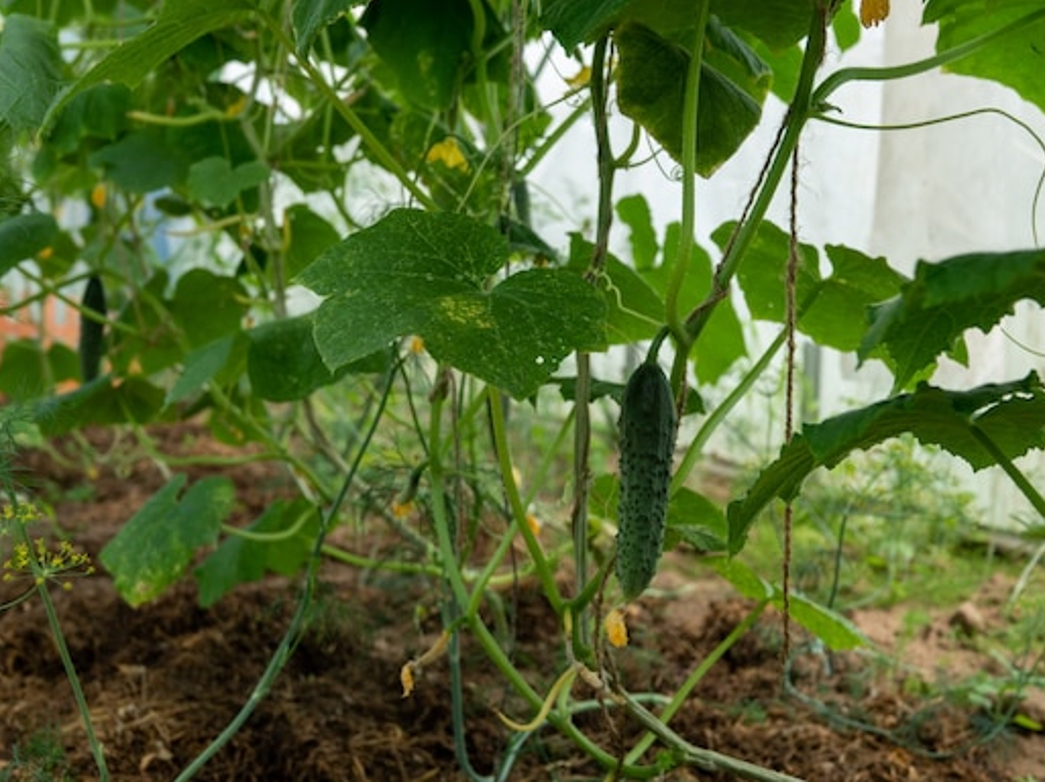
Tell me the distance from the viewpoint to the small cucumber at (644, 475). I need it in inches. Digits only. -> 35.5
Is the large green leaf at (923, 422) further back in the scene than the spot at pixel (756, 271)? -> No
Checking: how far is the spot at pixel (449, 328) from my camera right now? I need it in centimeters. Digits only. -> 85.9
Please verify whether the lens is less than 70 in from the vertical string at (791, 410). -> Yes
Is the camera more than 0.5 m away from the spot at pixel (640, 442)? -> Yes
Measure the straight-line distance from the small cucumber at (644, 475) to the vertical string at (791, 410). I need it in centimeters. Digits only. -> 8.1
